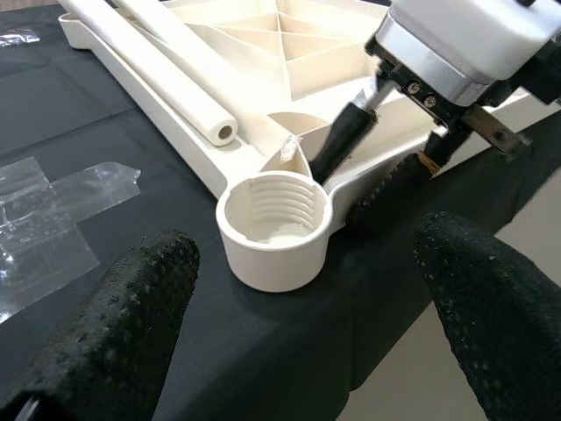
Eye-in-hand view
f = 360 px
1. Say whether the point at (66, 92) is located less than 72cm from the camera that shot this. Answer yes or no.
Yes.
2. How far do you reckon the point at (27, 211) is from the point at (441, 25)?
25.0cm.
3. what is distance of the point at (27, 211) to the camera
22.6cm.
